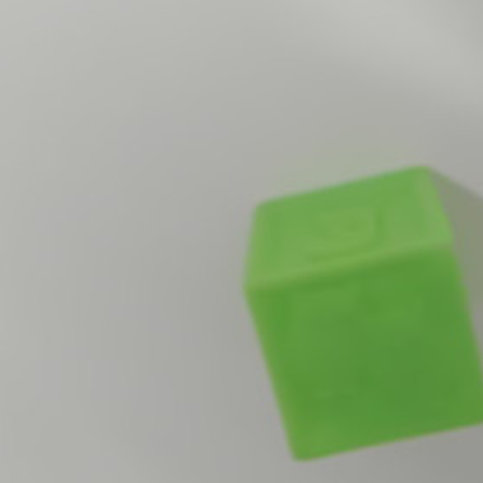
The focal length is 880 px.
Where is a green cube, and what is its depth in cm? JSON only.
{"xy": [355, 293], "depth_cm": 20.4}
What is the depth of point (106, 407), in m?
0.279
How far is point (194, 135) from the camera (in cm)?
25.5
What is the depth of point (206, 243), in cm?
26.4
